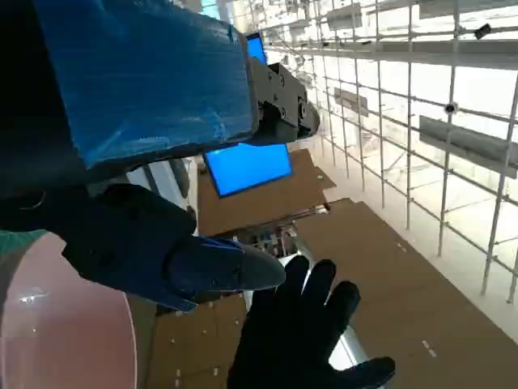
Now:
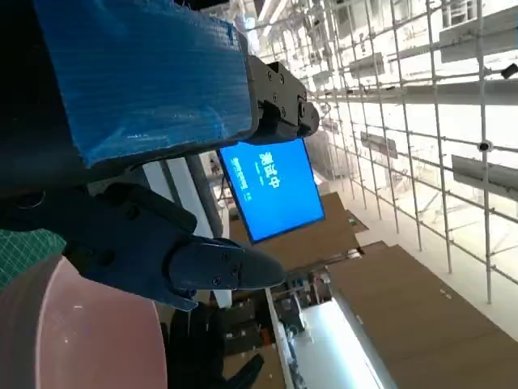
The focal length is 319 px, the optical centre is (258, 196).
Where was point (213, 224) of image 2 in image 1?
[179, 178]
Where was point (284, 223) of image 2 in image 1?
[252, 178]
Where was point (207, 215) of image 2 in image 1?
[173, 169]
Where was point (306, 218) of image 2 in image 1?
[274, 174]
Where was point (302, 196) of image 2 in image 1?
[271, 152]
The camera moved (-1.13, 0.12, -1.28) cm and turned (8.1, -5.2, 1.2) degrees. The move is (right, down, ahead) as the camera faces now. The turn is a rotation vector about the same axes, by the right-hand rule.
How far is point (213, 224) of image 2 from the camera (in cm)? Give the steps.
Same point in image 1: (179, 178)
Lens distortion: small
With the camera's turn undone = (179, 178) rotated by (-8.1, 5.2, -1.2) degrees = (209, 224)
Disparity in x = 209 - 213 = -4 px, too small to triangulate
Depth by eye: about 126.0 cm
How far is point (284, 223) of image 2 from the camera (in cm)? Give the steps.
Same point in image 1: (252, 178)
Lens distortion: small
With the camera's turn undone = (252, 178) rotated by (-8.1, 5.2, -1.2) degrees = (281, 223)
Disparity in x = 281 - 284 = -3 px, too small to triangulate
Depth by eye: about 136.3 cm
